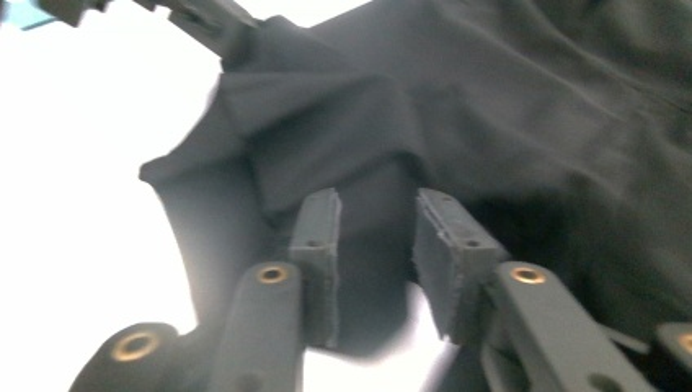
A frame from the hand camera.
Tell me if the point at (61, 368) is nearer to the camera than 6cm. Answer yes or no.
Answer: No.
distance from camera to the point at (64, 178)? Round it. Tell me briefly.
Answer: 18cm from the camera.
Out of the point at (534, 49) and the point at (185, 180), which is closer in? Answer in a sentence.
Answer: The closer one is the point at (185, 180).
need distance the point at (230, 71) to the point at (534, 49)
Round it. Tell me briefly.
Answer: About 18cm apart.
Can you estimate how far the point at (333, 79) is from the point at (292, 51)? Round it. Answer in a sentence.
Answer: That's roughly 3cm.
What is the Euclidean distance between the point at (61, 368) and the point at (64, 178)? Round it. Answer in a sentence.
Answer: They're about 9cm apart.
What's the camera depth reading for the point at (230, 71)? Round it. Answer in a sentence.
Answer: I'd estimate 18cm.
